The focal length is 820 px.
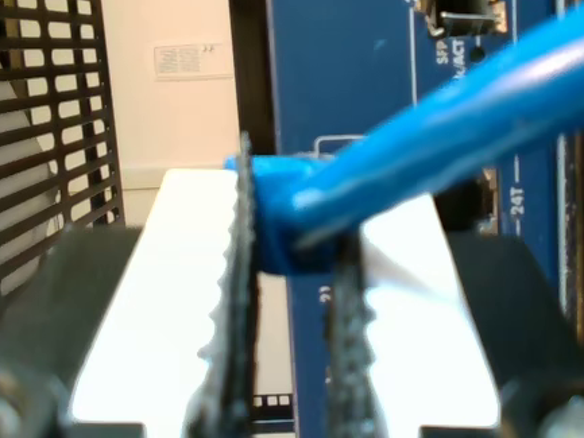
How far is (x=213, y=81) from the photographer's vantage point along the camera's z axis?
235.4 centimetres

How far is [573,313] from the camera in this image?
0.127 m

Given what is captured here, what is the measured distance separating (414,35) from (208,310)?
6.6cm

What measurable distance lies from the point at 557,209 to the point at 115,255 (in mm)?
74

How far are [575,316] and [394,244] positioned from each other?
0.160ft

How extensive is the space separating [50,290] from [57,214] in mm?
366

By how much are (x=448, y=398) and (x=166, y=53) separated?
2370 mm

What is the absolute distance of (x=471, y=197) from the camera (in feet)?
0.434

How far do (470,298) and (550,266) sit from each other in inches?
2.18

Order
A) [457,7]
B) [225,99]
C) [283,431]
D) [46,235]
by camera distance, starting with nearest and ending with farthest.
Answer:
[457,7]
[46,235]
[283,431]
[225,99]

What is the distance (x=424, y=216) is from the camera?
0.325 feet

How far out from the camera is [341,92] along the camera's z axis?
13.0 centimetres

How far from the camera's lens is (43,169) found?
16.61 inches

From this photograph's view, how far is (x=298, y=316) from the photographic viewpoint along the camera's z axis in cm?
13.7

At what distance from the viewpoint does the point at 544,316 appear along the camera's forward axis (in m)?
0.080

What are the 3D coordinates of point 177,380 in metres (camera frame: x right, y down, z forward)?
(-0.010, 0.014, 0.071)

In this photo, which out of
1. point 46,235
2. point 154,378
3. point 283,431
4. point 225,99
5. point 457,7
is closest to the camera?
point 154,378

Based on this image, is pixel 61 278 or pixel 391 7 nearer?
pixel 61 278

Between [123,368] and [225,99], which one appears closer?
[123,368]

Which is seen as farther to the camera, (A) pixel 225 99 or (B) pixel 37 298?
(A) pixel 225 99

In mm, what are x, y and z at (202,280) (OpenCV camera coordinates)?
(-9, 6, 85)

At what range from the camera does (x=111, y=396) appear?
0.226ft

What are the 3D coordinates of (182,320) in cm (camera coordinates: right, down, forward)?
(-1.0, 1.0, 7.9)
